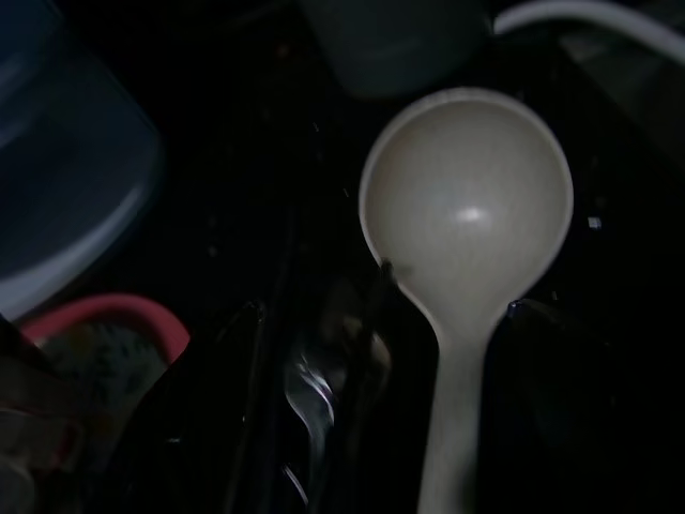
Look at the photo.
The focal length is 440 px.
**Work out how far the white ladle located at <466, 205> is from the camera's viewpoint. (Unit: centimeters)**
14.6 cm.

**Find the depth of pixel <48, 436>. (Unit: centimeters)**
15.6 cm.

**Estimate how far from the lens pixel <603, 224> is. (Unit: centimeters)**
18.4 cm.

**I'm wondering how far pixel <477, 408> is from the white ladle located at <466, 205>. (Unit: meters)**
0.069 m.

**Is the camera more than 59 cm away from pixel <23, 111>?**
No.

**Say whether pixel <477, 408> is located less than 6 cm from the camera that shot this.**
No.

